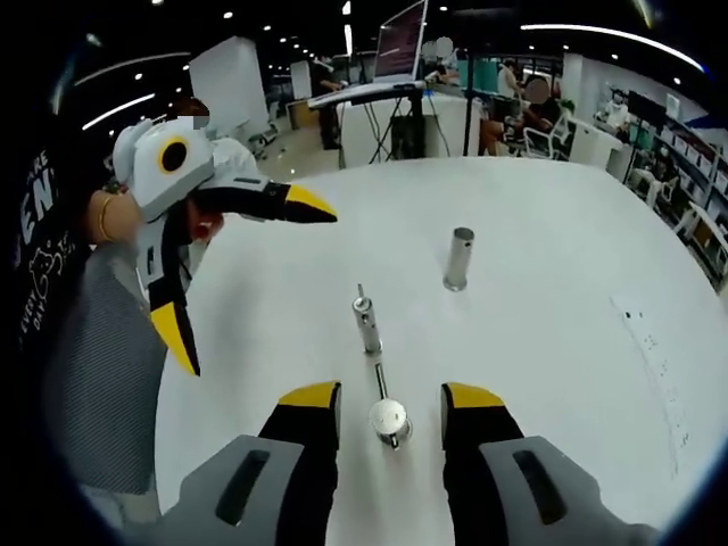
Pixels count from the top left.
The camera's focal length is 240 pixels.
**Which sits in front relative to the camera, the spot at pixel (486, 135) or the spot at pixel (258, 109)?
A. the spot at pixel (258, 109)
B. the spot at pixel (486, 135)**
B.

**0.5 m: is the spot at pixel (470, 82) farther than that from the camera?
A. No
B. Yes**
B.

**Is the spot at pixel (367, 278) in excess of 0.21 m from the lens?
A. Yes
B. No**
A.

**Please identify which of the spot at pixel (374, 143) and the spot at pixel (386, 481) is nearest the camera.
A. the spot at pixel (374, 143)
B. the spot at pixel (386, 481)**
B.

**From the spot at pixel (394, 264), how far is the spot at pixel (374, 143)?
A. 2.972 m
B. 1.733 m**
B.

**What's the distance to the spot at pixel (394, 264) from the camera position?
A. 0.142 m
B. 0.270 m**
B.

